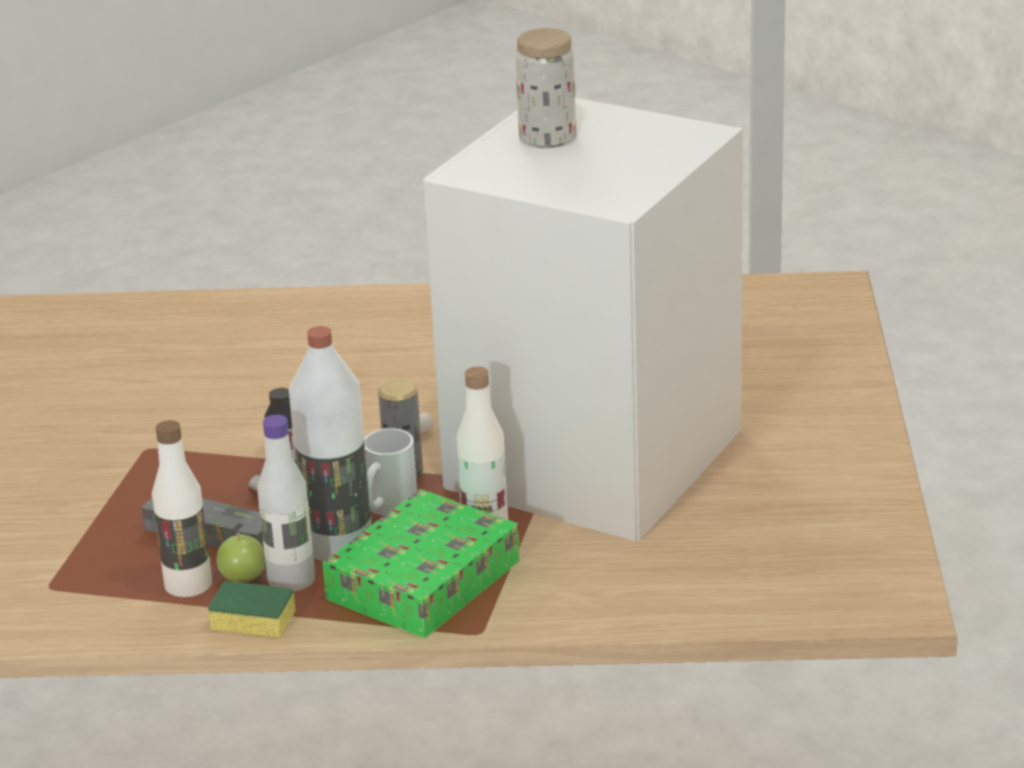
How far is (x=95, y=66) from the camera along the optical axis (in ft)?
19.45

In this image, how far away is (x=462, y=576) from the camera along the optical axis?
9.592ft

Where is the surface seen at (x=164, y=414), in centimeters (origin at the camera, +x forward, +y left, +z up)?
(339.0, 49.4, -4.3)

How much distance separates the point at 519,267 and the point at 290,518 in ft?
1.38

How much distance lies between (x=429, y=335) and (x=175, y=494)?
0.73 m

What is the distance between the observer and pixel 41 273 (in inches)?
214.59

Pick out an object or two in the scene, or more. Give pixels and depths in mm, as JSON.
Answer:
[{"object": "box", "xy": [421, 562], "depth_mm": 2932}, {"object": "bottle", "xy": [330, 445], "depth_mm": 2958}]

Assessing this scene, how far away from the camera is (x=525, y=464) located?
309.3 centimetres

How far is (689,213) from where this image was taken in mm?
2971

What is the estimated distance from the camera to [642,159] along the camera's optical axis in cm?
299.1

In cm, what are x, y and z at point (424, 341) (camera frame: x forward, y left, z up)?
(354.6, 13.0, 6.3)

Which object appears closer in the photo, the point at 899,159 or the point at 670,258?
the point at 670,258

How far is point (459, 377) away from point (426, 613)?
35.3cm

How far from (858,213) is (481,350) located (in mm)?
2665

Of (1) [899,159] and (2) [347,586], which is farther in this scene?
(1) [899,159]

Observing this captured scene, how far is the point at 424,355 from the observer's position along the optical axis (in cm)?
350.9

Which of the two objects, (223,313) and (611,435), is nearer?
(611,435)

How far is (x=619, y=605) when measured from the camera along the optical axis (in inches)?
115.56
